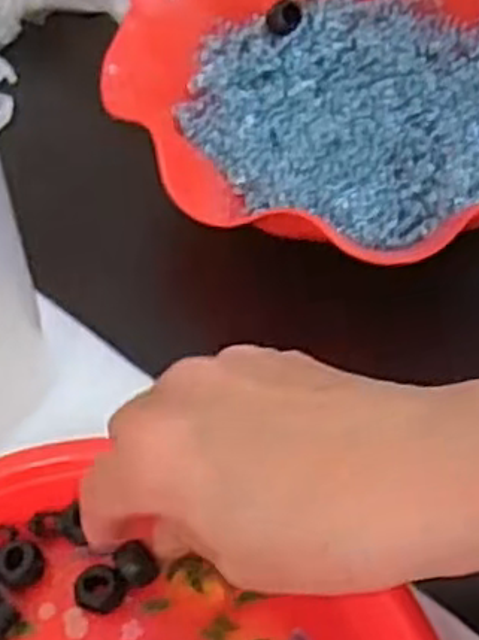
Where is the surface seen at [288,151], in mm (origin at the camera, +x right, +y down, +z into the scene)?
(23, -77, 444)

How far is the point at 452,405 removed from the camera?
24.0 centimetres

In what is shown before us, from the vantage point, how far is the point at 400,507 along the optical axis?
0.229 metres

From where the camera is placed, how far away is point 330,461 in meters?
0.236

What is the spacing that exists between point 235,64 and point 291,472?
0.283 metres

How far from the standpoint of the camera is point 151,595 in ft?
1.105

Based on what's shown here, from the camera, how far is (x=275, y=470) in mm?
239

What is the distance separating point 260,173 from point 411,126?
0.260 feet

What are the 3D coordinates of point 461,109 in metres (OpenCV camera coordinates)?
(0.106, -0.099, 0.454)

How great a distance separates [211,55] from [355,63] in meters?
0.072

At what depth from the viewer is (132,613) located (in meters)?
0.335

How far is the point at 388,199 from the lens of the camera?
1.395ft

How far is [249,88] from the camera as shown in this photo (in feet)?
1.531

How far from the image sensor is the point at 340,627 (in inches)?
12.78

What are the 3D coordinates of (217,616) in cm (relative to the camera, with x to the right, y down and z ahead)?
(-0.8, 10.7, 33.1)
